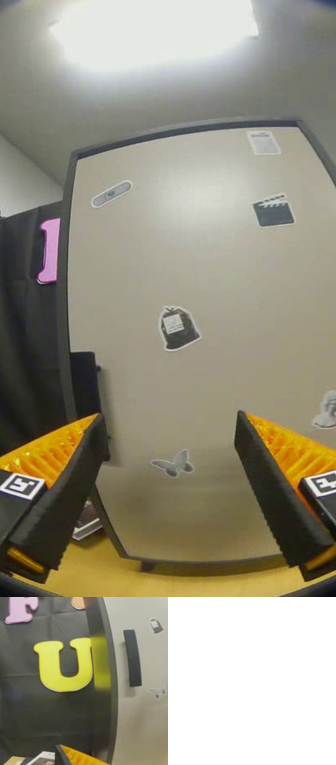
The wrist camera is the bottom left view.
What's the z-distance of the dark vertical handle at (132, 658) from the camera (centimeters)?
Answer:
43.3 cm
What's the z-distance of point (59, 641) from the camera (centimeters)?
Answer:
102.8 cm
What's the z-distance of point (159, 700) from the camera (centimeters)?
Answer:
45.9 cm
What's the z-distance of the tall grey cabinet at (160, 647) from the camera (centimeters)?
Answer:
46.4 cm
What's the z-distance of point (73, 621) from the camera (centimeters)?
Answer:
105.3 cm
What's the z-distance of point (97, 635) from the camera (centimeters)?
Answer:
60.5 cm
